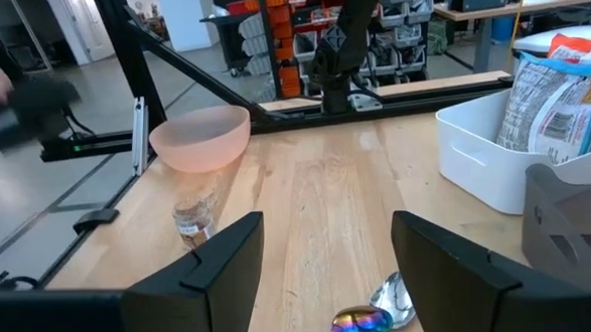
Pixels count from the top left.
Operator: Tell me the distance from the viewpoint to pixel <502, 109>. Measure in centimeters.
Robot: 43.5
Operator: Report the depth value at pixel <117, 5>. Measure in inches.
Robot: 20.9
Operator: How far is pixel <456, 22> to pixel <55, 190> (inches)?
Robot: 175.9
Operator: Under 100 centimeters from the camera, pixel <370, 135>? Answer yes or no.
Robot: Yes
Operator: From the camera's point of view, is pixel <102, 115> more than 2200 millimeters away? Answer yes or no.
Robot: Yes
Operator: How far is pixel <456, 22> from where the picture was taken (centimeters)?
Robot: 390.0
